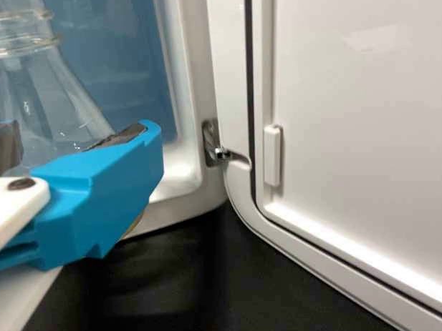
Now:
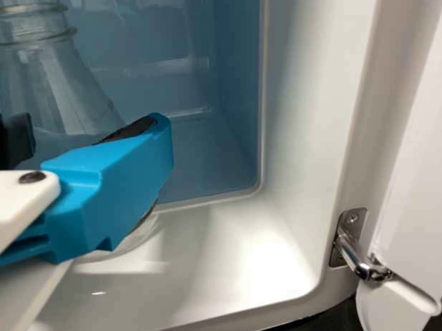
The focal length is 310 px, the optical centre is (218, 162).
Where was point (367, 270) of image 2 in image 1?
[219, 153]
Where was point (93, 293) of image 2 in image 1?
hidden
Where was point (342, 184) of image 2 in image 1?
[199, 103]
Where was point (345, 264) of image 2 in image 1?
[217, 164]
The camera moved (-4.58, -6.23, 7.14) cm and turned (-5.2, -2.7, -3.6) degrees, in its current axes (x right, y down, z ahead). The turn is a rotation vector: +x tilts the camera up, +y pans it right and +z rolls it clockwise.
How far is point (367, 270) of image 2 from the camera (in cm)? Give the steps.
Match in image 1: (219, 153)
Lens distortion: small
Without the rotation = (219, 153) rotated by (5.2, 2.7, 3.6) degrees = (235, 125)
Disparity in y = 125 - 270 = -145 px
Pixels from centre = 125 - 162 = -37 px
Depth = (focal length * move down - pixels from centre * move ahead) / disparity = (310 * (-6.23) - (-37) * 7.14) / (-145) = (-1931.3 - (-264.18)) / (-145) = -1667.12 / (-145) = 11.5 cm
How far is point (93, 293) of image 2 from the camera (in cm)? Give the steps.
Match in image 1: hidden, so can't triangulate
Estimated depth ~ 15.1 cm
